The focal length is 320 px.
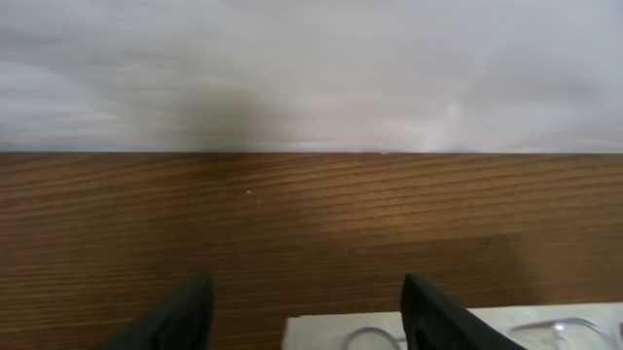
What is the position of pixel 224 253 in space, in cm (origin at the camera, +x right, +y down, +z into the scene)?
(-5.5, 5.4, 21.7)

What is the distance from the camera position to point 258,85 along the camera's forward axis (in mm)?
210

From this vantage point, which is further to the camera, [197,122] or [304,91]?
[197,122]

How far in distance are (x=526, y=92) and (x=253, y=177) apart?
0.214 m

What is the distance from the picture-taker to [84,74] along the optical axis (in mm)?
195

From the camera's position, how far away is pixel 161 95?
213mm

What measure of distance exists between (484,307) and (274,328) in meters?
0.141

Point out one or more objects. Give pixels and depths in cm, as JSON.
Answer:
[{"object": "pale backdrop", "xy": [311, 68], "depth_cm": 20.2}, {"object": "rack", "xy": [514, 319], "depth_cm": 20.8}]

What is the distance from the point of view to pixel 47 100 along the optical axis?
21.1 cm

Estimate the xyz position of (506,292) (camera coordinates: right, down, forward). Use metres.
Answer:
(0.141, 0.081, 0.219)

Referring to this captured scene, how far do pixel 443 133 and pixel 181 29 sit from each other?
209 millimetres

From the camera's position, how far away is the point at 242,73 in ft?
0.663

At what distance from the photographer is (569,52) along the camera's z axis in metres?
0.204

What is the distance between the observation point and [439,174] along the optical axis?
0.270m

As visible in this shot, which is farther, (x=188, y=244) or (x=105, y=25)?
(x=188, y=244)

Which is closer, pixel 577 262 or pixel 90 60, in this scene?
pixel 90 60

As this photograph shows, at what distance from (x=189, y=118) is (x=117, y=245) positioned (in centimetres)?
10.2

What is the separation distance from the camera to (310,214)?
23.9 centimetres
